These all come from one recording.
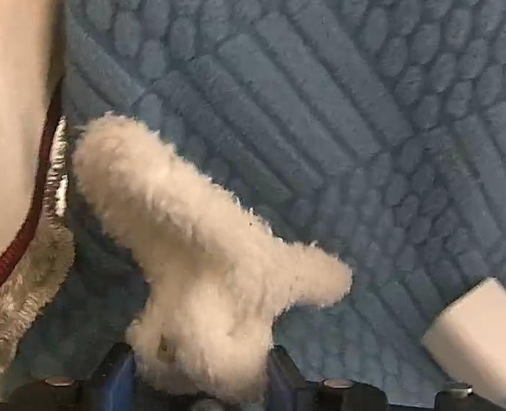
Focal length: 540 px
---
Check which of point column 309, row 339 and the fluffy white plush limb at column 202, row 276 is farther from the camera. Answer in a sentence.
Point column 309, row 339 is further away.
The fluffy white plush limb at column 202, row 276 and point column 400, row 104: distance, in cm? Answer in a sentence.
They're about 8.5 cm apart.
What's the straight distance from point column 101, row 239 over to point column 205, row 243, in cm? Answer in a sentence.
They're about 6.7 cm apart.
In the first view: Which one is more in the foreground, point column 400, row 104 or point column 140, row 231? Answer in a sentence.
The nearer one is point column 140, row 231.
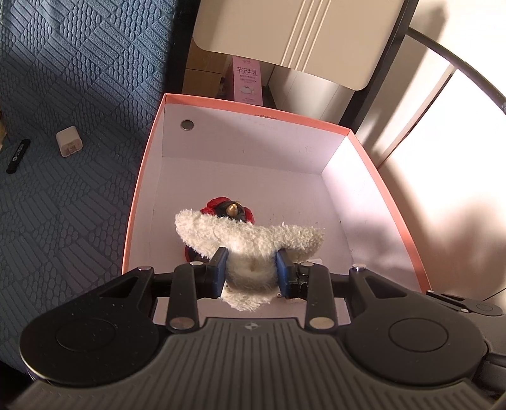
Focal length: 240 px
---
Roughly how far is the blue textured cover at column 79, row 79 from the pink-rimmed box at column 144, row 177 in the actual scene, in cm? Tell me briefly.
24.1 cm or so.
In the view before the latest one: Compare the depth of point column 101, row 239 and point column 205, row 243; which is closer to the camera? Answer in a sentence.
Point column 205, row 243 is in front.
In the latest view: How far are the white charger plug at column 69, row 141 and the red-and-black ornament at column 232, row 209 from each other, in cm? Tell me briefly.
Around 30.9 cm, point to point.
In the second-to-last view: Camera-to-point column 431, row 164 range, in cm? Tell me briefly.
18.6 cm or so.
